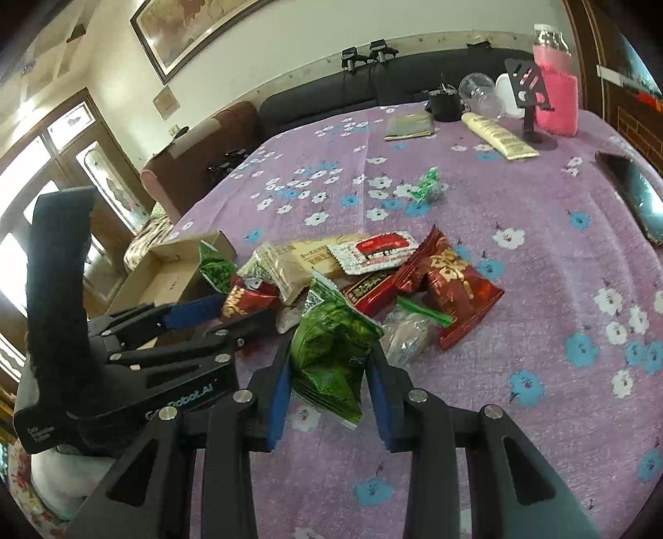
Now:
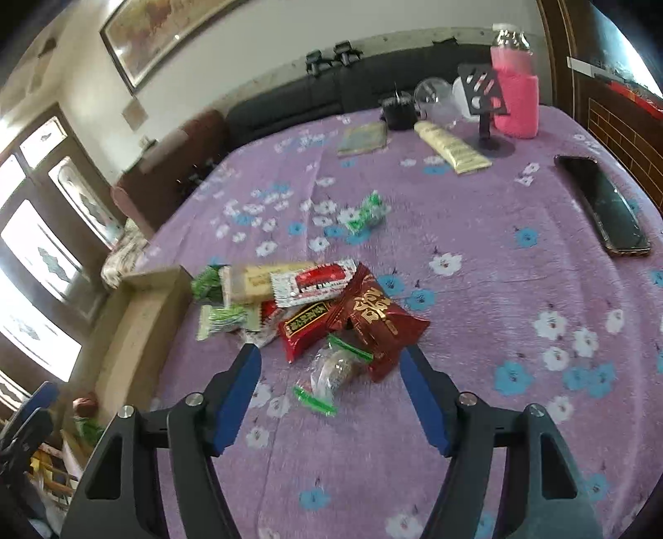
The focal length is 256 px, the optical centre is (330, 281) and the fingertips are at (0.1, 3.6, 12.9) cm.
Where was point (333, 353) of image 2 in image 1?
[406, 316]
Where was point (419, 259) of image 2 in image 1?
[482, 233]
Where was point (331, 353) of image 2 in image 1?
[404, 316]
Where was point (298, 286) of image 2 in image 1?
[363, 253]
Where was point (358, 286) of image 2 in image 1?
[433, 246]
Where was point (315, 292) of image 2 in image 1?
[382, 259]
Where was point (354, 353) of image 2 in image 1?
[430, 316]
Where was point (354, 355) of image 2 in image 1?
[429, 318]
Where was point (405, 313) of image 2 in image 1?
[481, 276]
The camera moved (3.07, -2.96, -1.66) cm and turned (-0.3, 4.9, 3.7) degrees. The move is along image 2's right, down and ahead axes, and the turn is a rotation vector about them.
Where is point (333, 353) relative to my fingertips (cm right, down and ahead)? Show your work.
Match in image 1: (406, 316)
Lens distortion: small
Without the rotation = (406, 316) rotated by (0.3, -4.9, -3.7) degrees = (385, 310)
Disparity in x = 385 - 333 = 52 px
Pixels from centre = 385 - 330 = 55 px
Depth = (focal length * move right - pixels from centre * move ahead) / disparity = (256 * 3.07 - 55 * (-1.66)) / 52 = (785.92 - (-91.3)) / 52 = 877.22 / 52 = 16.9 cm
Right of the camera = (x - centre x) * depth / focal length = (333 - 330) * 16.9 / 256 = 0.2 cm
Down from the camera = (y - centre y) * depth / focal length = (353 - 281) * 16.9 / 256 = 4.8 cm
Offset = (right, down, depth) - fingertips = (0.2, 4.8, 16.9) - (0.1, 3.6, 12.9) = (0.1, 1.2, 4.0) cm
Between the fingers? no
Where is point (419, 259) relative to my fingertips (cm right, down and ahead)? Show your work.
Match in image 1: (482, 233)
Lens distortion: too large to triangulate
Depth ≈ 20.3 cm
Right of the camera ≈ 7.4 cm
Down from the camera ≈ -1.8 cm
Offset = (right, down, depth) - fingertips = (7.4, -1.8, 20.3) - (0.1, 3.6, 12.9) = (7.3, -5.4, 7.4) cm
Between the fingers? no
